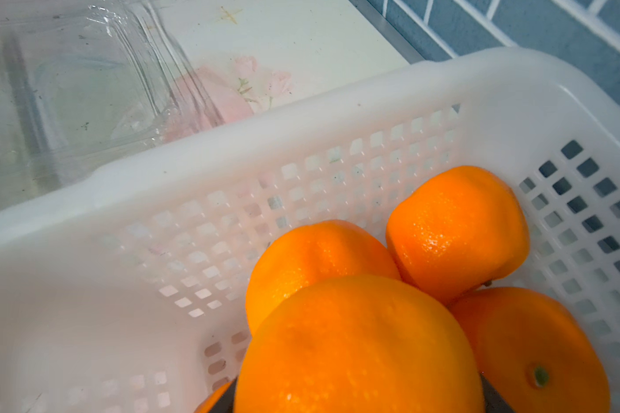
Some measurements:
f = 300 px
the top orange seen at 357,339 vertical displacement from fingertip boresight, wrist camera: 1.2 inches up
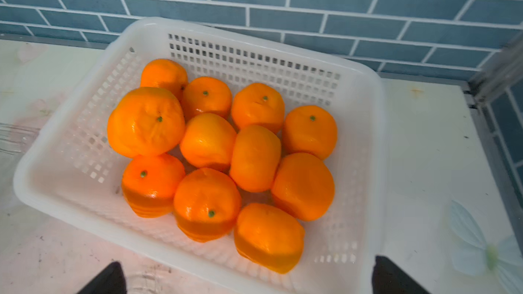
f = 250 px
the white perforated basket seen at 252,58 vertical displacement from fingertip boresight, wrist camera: 0.3 inches up
